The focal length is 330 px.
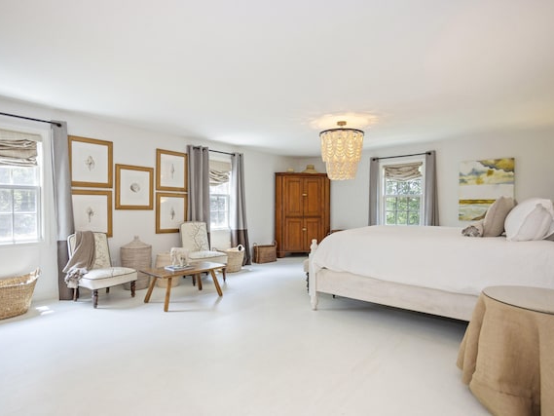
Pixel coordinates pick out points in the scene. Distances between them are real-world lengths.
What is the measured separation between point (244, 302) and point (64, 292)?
2.20 meters

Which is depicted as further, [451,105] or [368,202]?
[368,202]

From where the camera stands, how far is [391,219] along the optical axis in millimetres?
6670

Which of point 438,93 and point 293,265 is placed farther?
point 293,265

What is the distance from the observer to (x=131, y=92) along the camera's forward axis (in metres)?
3.38

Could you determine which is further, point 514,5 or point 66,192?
point 66,192

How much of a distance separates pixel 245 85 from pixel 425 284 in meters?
2.47

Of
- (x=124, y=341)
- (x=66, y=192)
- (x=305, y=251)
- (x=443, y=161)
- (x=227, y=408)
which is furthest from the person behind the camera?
(x=305, y=251)

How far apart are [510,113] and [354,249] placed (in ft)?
9.03

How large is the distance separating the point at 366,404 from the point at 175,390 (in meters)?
1.15

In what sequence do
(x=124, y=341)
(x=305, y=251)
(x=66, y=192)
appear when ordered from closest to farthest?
(x=124, y=341)
(x=66, y=192)
(x=305, y=251)

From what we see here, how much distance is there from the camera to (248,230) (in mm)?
6906

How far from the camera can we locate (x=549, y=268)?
8.05 ft

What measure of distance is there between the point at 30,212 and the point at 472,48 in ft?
15.8

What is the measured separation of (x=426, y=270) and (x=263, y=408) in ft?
6.12

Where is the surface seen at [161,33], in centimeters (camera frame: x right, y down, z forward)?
(-79, -118, 224)

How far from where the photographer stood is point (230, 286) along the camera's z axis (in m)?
4.76

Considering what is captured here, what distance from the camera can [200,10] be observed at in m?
1.98

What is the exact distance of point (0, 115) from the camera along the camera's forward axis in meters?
3.63

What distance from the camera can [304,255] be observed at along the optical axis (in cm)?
777

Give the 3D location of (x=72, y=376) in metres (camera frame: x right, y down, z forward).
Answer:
(-1.36, 1.12, 2.18)

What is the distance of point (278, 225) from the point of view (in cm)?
735

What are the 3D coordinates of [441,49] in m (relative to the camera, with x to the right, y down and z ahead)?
(1.21, -1.17, 2.47)
